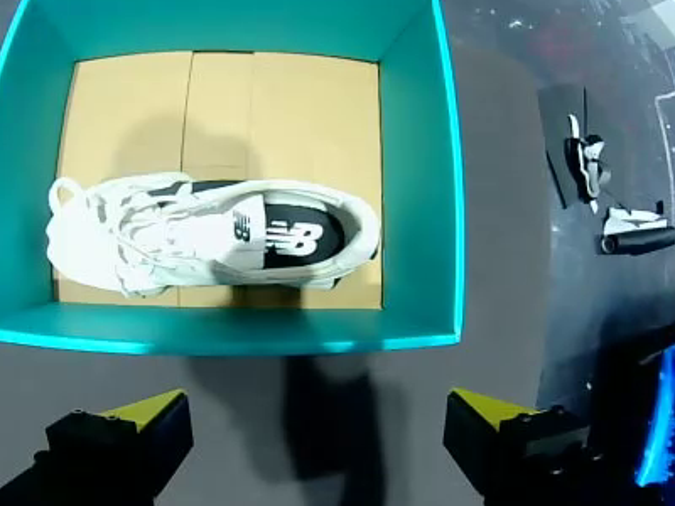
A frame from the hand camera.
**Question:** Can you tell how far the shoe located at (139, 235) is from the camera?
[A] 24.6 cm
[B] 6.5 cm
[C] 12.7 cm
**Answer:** A

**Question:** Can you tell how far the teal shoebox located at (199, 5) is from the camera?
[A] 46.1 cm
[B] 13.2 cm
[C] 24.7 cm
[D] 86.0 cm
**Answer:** C

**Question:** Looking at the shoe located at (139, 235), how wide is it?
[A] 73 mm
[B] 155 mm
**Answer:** A

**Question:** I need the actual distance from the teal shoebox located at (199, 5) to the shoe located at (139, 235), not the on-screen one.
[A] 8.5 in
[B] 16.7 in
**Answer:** A

